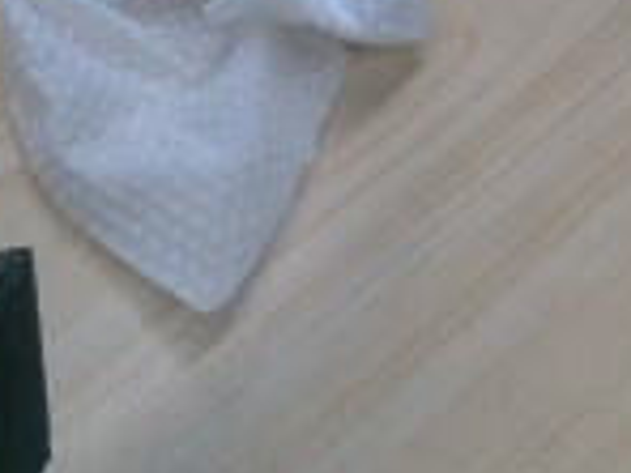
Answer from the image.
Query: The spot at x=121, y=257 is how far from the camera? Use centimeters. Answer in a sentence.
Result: The spot at x=121, y=257 is at a depth of 15.8 cm.
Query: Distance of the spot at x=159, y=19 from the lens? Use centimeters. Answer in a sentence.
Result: The distance between the lens and the spot at x=159, y=19 is 18.9 cm.
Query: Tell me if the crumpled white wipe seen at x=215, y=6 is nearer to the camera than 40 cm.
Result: Yes
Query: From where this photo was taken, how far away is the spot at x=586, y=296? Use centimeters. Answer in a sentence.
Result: Seen from the camera, the spot at x=586, y=296 lies at a depth of 17.8 cm.
